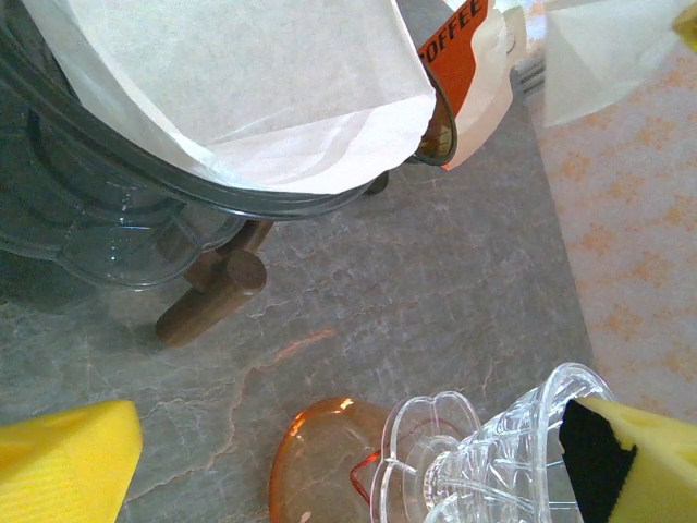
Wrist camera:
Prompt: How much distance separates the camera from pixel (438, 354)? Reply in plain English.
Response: From the lens, pixel (438, 354) is about 38.9 centimeters away.

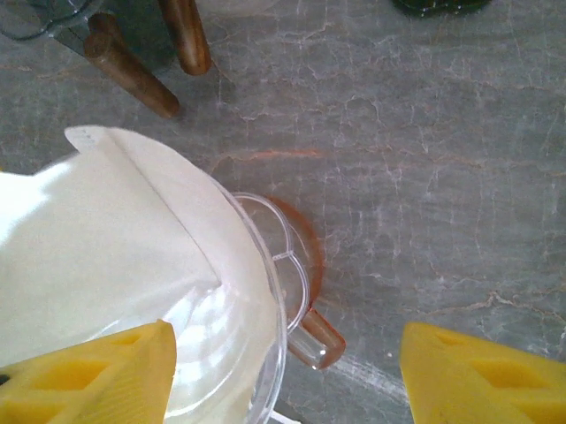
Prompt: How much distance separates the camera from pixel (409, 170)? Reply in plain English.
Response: From the lens, pixel (409, 170) is about 24.3 centimeters away.

